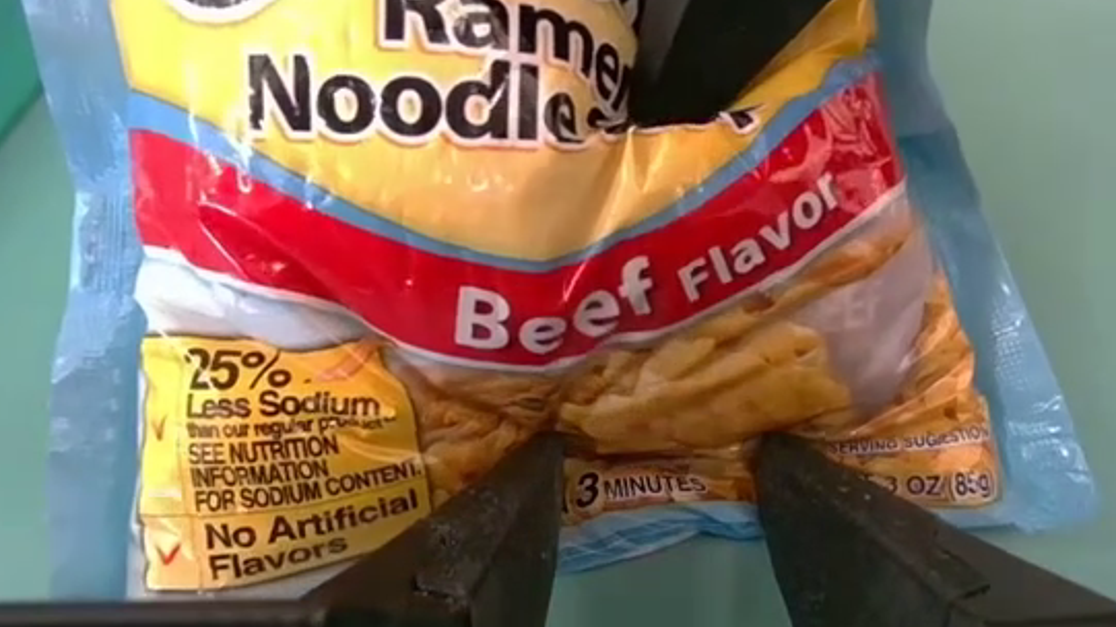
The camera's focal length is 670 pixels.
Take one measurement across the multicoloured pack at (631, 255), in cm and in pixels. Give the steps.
Real size ≈ 15.3 cm
Opposite edges: (74, 286), (988, 236)
Size in the image = √((988 − 74)² + (286 − 236)²) = 915 px
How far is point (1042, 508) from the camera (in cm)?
10.1
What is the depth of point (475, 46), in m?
0.075
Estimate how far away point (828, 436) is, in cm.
10.1
